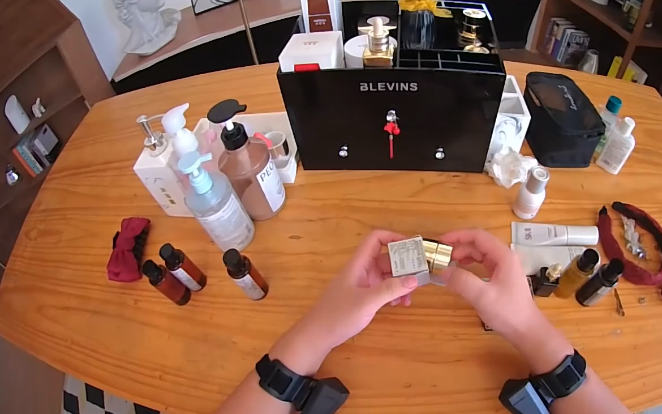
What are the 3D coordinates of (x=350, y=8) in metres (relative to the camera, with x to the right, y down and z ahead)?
(0.019, -0.361, 0.563)

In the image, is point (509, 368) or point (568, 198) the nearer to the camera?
point (509, 368)

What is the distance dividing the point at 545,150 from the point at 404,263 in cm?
38.5

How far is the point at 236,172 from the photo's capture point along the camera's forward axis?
1.576 ft

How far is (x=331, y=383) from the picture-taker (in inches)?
13.16

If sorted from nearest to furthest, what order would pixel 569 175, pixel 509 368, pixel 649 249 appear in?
1. pixel 509 368
2. pixel 649 249
3. pixel 569 175

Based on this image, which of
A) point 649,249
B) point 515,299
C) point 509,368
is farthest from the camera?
point 649,249

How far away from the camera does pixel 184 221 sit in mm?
581

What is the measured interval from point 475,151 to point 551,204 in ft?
0.54

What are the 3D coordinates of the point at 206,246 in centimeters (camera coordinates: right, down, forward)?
(-20.4, 6.0, 53.8)

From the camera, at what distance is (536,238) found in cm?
43.4

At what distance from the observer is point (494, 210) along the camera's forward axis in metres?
0.49

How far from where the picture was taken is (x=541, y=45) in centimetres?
204.1

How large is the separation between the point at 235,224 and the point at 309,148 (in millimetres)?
212

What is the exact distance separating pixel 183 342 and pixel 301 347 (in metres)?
0.22

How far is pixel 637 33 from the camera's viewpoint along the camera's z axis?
1173 mm

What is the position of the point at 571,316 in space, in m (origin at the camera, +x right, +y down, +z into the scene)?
(0.313, 0.145, 0.364)

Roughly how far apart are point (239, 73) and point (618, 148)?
839mm

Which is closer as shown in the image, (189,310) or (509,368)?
(509,368)

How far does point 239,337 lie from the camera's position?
0.44 m

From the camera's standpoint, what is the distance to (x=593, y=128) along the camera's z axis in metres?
0.45

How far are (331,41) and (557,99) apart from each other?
0.39 meters

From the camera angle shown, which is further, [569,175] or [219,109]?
[569,175]
